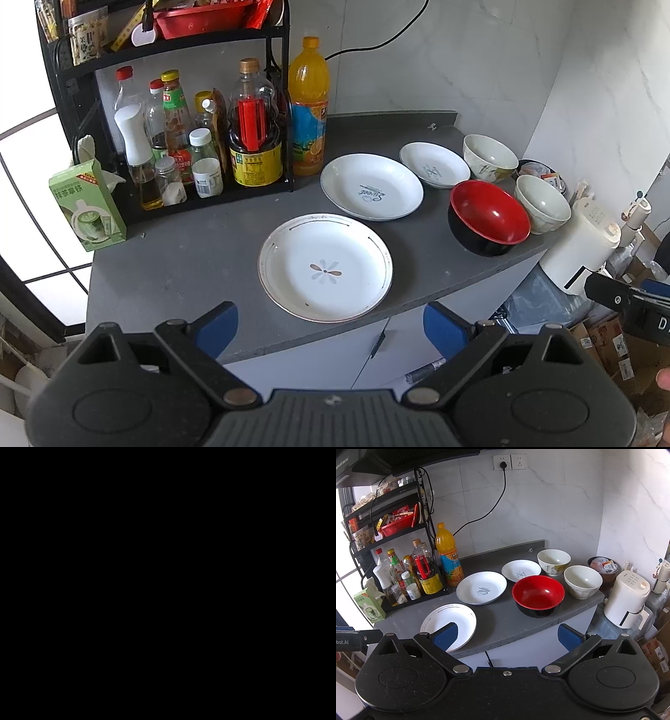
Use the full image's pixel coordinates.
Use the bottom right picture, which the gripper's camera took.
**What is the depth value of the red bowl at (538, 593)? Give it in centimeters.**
54.2

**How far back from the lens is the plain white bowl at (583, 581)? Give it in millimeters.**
580

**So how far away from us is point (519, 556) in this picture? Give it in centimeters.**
83.3

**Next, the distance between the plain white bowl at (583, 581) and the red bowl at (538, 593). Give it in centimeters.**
20.8

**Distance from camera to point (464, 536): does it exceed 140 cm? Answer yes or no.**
no

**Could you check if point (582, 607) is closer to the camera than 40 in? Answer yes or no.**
yes

